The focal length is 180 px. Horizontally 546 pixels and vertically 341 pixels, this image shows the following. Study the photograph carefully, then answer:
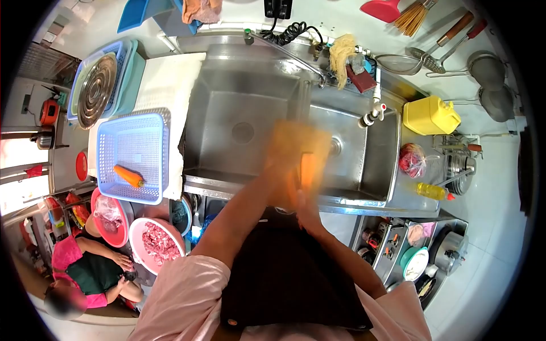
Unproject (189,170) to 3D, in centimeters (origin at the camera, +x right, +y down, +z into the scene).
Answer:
(-40.6, -0.9, 87.3)

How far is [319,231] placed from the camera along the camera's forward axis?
16.51 inches

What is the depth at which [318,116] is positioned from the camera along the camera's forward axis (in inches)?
36.56

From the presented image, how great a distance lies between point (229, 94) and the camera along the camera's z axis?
869mm

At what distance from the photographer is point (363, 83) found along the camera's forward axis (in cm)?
44.4

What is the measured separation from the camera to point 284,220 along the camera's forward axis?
1.788 ft

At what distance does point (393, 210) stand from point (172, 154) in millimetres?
1027

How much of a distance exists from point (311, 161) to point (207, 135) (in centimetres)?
58.1

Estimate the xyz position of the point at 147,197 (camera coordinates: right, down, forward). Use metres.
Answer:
(-0.455, 0.099, 0.559)

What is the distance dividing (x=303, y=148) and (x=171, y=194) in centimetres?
55.0

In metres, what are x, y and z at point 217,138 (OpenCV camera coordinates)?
(-0.258, -0.179, 0.903)

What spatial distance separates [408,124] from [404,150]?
0.414 feet

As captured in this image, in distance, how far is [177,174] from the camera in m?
0.626

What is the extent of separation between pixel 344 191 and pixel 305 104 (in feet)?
1.877

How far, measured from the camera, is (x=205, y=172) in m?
0.893

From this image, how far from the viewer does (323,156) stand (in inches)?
24.89

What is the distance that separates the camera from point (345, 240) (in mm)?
1525
